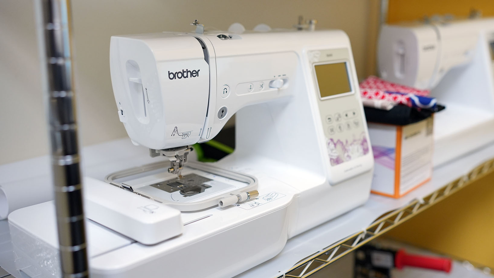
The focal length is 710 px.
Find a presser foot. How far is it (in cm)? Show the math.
Location: (174, 158)
Endpoints: (149, 152), (187, 161)
Apparent span = √((187 − 149)² + (161 − 152)²) = 39 px
Real span ≈ 5.4 cm
Distance = focal length × real span ÷ apparent span = 710 × 5.4 ÷ 39 = 98.3 cm
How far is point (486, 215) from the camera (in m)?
1.66
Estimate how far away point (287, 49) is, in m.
1.05
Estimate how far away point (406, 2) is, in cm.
162.1
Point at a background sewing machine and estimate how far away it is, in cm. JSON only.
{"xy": [456, 78], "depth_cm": 148.7}
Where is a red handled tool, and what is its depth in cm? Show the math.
Location: (421, 261)
Endpoints: (395, 258), (450, 265)
Apparent span = √((450 − 395)² + (265 − 258)²) = 55 px
Real span ≈ 11.9 cm
Distance = focal length × real span ÷ apparent span = 710 × 11.9 ÷ 55 = 153.6 cm
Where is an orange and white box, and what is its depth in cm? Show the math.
Location: (401, 157)
Endpoints: (388, 196), (414, 122)
Apparent span = √((414 − 388)² + (196 − 122)²) = 78 px
Real span ≈ 13.2 cm
Distance = focal length × real span ÷ apparent span = 710 × 13.2 ÷ 78 = 120.2 cm
